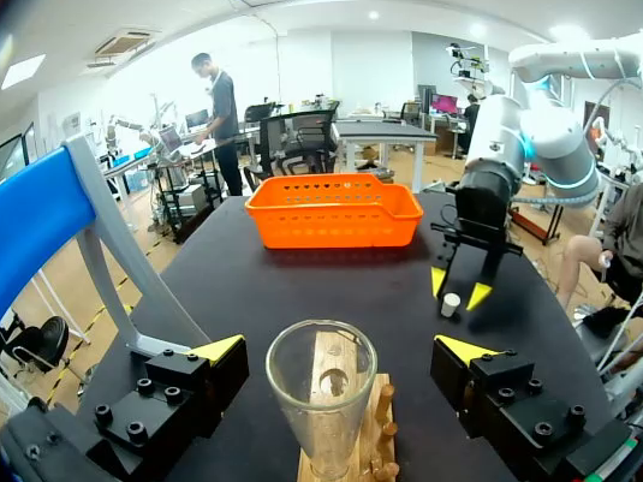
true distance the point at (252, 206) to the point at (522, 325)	46.4 centimeters
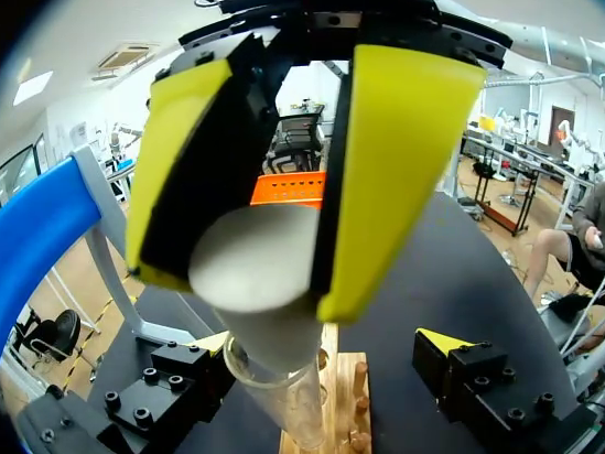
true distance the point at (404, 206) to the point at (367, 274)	2.1 centimeters
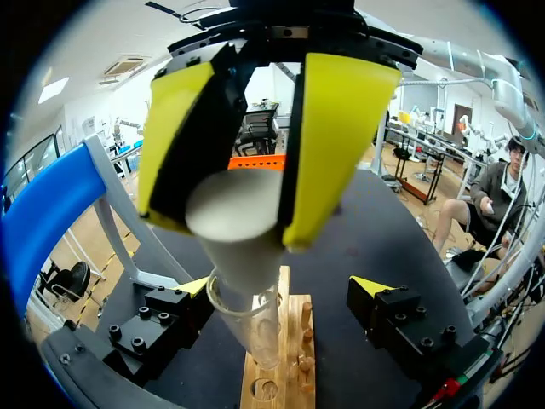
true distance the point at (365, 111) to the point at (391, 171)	315.3 centimeters
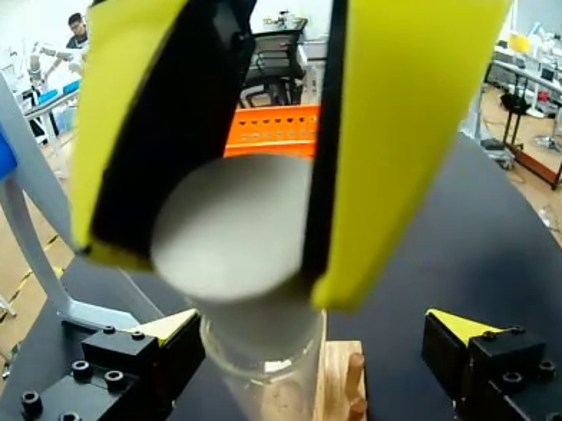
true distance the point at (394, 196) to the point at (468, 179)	47.8 centimeters
